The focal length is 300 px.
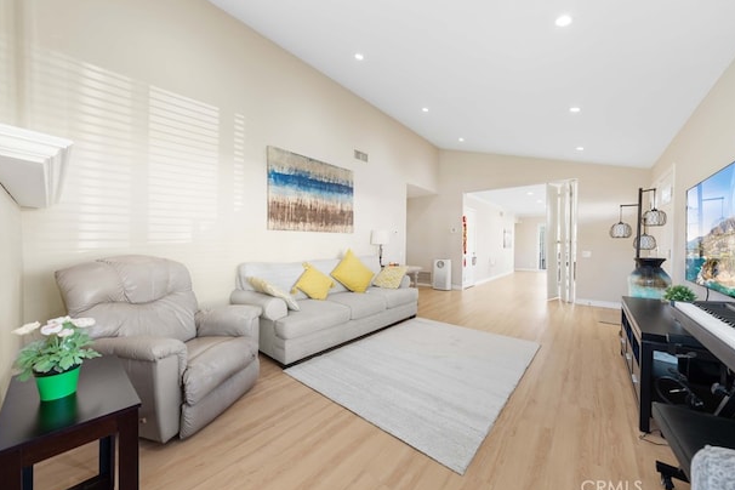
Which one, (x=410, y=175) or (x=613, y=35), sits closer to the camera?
(x=613, y=35)

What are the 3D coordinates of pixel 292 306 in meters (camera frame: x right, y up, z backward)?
(-0.73, -0.59, -2.88)

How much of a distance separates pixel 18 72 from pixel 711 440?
13.3ft

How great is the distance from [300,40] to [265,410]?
3784 mm

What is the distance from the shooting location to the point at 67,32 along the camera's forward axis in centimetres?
205

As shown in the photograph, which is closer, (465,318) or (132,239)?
(132,239)

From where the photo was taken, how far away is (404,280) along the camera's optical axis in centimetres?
448

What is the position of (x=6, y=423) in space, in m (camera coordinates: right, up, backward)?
(-1.23, -0.61, -0.98)

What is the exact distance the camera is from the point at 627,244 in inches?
204

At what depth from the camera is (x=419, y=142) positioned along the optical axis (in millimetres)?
6379

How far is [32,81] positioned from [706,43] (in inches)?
181

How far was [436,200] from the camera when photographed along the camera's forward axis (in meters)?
7.25

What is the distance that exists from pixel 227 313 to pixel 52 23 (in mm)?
2382

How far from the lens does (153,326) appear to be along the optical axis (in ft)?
6.55

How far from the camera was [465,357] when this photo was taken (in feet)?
9.81

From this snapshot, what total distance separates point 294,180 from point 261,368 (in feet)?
7.35

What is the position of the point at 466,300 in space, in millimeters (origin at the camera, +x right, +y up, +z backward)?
(1925, -1073, -5873)

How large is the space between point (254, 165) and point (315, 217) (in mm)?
1091

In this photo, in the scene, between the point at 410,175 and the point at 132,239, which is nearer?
the point at 132,239

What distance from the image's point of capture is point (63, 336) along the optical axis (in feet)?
3.74

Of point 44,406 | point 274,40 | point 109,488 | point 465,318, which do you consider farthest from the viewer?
point 465,318

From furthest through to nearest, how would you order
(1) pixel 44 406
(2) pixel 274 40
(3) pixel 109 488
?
1. (2) pixel 274 40
2. (3) pixel 109 488
3. (1) pixel 44 406

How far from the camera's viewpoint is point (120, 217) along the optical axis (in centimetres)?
234
